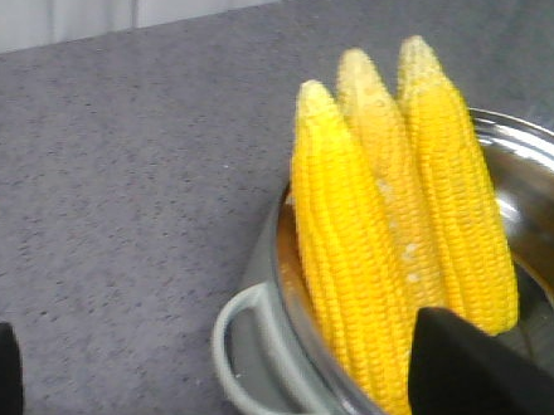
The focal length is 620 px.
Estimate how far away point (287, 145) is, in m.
0.549
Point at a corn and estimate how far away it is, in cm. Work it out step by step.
Position in the image: (458, 189)
Edge pixels: (424, 192), (489, 176)
Size in the image = √((489 - 424)² + (192 - 176)²) = 67 px
True size ≈ 3.8 cm
Distance from the camera = focal length × true size / size in the image = 620 × 3.8 / 67 = 35.2 cm
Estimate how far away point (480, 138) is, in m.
0.399
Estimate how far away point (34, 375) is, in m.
0.396
